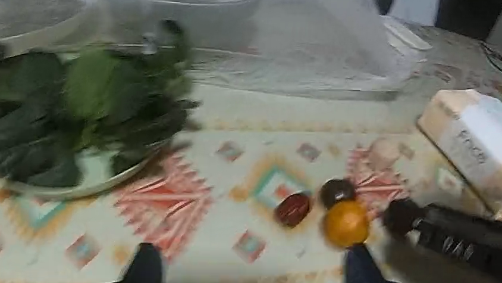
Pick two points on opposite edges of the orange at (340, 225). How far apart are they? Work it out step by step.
Actual size: about 3.3 cm
Endpoints: (324, 231), (368, 216)
Apparent size = sqrt((368 - 324)^2 + (231 - 216)^2) = 46 px
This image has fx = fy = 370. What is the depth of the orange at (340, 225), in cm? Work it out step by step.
Depth = focal length * actual size / apparent size = 370 * 3.3 / 46 = 26.5 cm
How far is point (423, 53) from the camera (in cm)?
51.4
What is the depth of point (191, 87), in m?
0.357
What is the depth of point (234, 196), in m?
0.273
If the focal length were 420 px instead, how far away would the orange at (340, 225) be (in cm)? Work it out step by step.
Depth = focal length * actual size / apparent size = 420 * 3.3 / 46 = 30.1 cm
